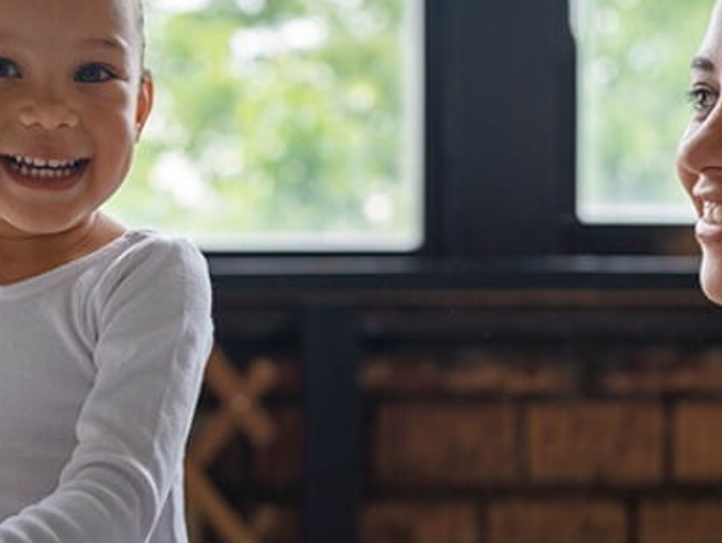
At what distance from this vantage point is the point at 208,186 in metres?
2.47

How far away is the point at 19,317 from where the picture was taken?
103cm

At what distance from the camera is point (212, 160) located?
2476 millimetres

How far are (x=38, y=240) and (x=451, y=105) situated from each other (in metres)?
1.60

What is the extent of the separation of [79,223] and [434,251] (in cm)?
159

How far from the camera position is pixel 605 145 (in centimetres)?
265

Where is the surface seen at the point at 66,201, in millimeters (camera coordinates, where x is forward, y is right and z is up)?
(1006, -190, 45)

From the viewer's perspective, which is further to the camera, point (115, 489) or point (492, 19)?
point (492, 19)

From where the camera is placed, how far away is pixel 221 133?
2490 millimetres

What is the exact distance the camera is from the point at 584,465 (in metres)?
2.59

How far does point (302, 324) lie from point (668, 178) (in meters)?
0.68

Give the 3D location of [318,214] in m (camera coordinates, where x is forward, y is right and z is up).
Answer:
(2.59, -0.07, 0.09)

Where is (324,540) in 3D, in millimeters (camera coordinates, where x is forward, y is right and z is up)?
(2537, -60, -438)

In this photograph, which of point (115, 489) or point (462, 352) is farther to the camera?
point (462, 352)

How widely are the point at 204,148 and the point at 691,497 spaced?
99 cm

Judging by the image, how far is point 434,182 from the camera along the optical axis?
263cm

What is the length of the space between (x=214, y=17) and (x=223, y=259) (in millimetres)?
391

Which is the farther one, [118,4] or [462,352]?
[462,352]

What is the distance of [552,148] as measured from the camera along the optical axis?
2.61 meters

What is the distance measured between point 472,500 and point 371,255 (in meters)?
0.44

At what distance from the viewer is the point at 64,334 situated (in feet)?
3.34
